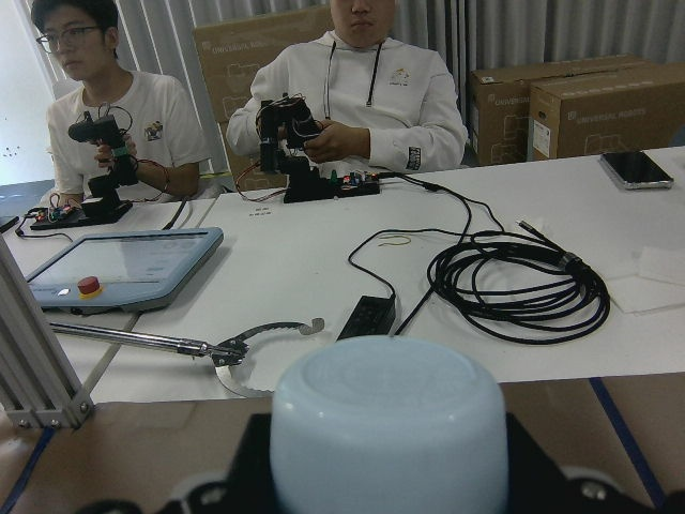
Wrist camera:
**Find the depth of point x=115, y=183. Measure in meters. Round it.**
1.03 meters or so.

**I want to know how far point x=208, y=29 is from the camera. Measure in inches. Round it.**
Approximately 96 inches.

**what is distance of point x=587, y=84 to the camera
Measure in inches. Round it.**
It's 92 inches away.

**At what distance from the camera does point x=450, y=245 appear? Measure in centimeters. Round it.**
Looks like 78 centimeters.

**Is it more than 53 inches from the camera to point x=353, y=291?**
no

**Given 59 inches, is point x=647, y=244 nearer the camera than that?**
yes

